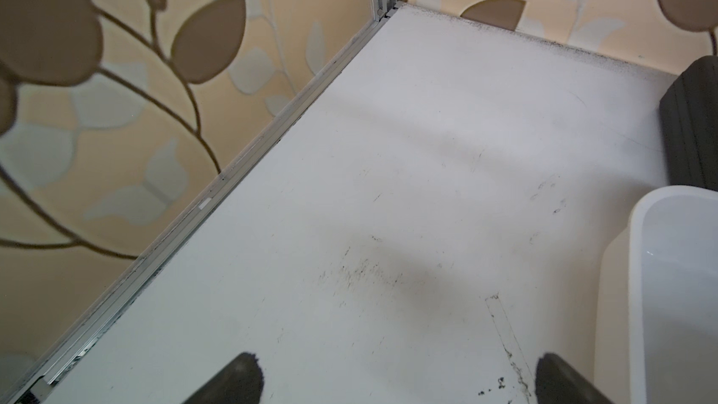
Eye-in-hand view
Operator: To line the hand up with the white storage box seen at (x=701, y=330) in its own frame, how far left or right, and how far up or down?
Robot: Right 24.0 cm; down 9.5 cm
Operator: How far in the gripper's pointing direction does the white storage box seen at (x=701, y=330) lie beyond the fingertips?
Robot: Roughly 9.8 cm
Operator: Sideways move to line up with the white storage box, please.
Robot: Right 24.0 cm
